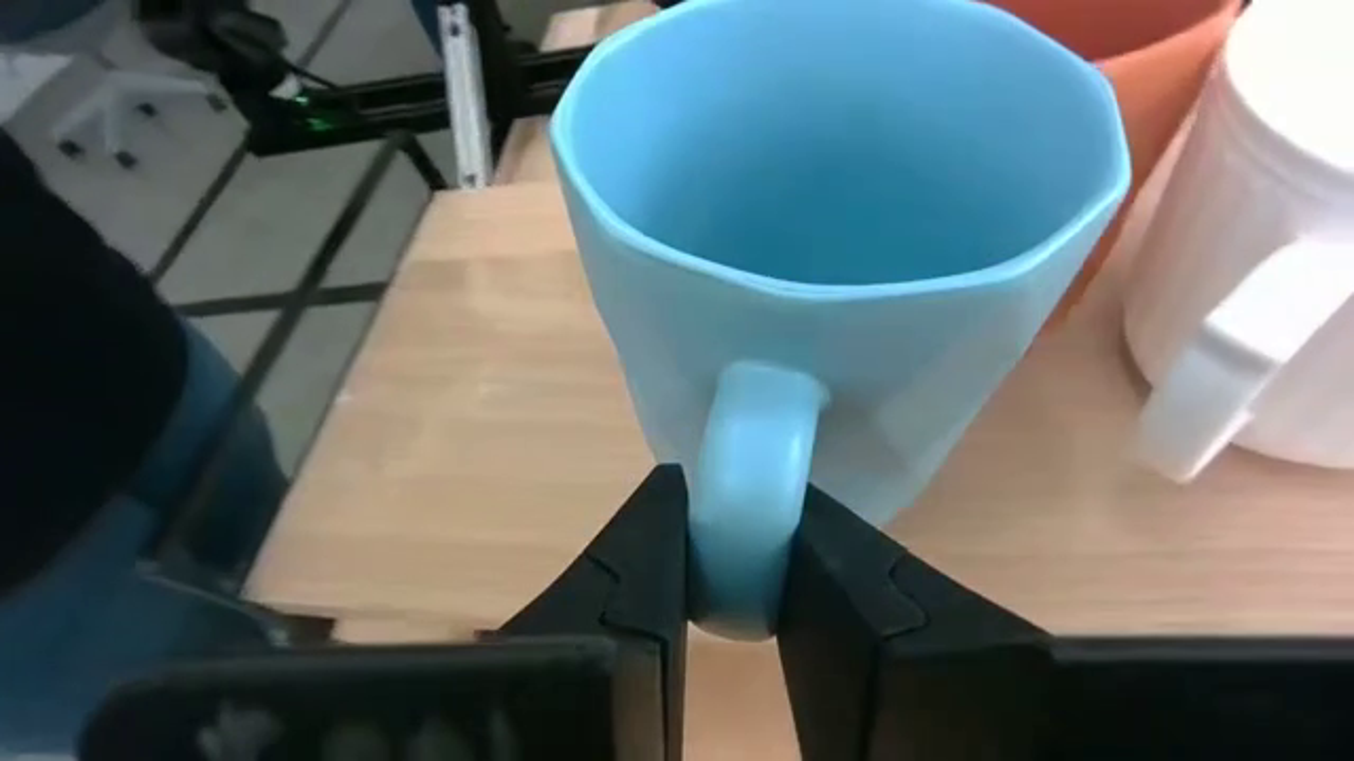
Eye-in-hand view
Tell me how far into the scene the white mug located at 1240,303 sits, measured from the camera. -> 11.8 cm.
